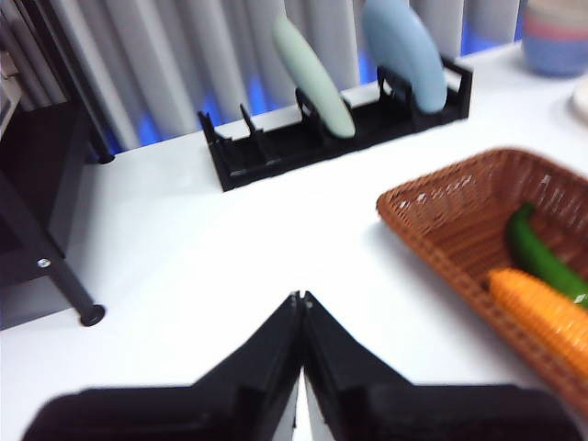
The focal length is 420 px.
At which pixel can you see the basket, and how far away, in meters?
(x=459, y=220), 0.48 metres
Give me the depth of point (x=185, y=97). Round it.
about 0.76 metres
